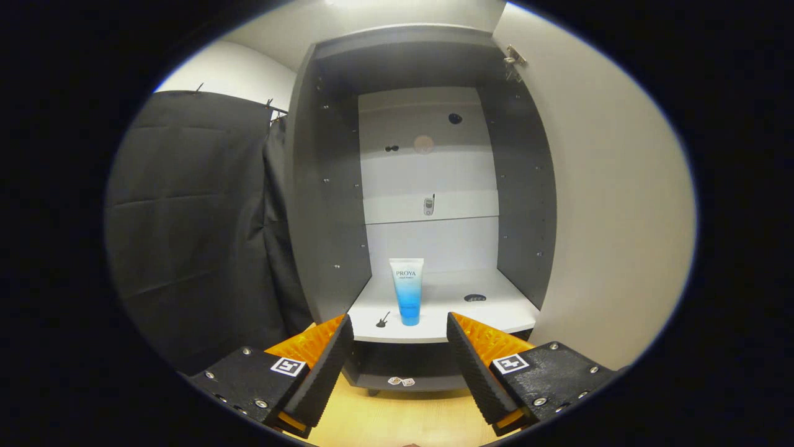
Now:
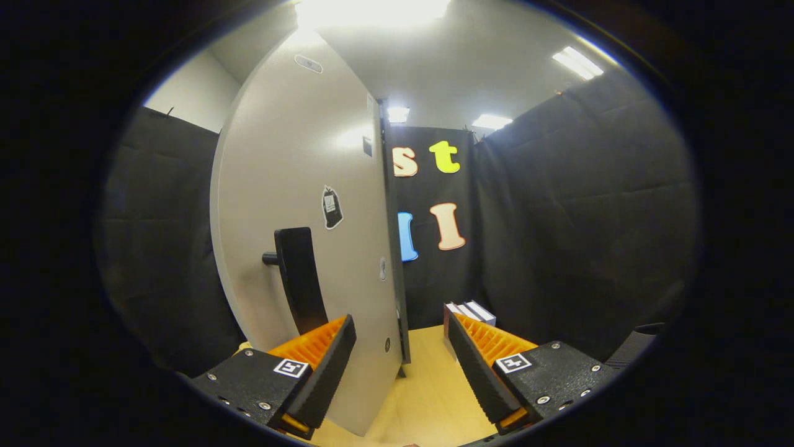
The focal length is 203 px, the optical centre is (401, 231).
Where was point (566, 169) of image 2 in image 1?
out of view
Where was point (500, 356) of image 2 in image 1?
on the gripper
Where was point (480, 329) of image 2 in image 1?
on the gripper
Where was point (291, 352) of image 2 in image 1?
on the gripper
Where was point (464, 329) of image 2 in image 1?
on the gripper
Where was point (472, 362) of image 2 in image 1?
on the gripper
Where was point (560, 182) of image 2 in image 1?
out of view
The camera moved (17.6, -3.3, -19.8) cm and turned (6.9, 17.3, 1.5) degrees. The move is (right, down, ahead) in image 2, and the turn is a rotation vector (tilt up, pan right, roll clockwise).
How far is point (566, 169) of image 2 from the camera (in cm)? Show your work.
In image 1: out of view, so can't triangulate
Depth by eye ~ 62.9 cm
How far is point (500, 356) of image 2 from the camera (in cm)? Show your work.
In image 1: it moves with the camera, so can't triangulate
Depth by eye ~ 7.8 cm
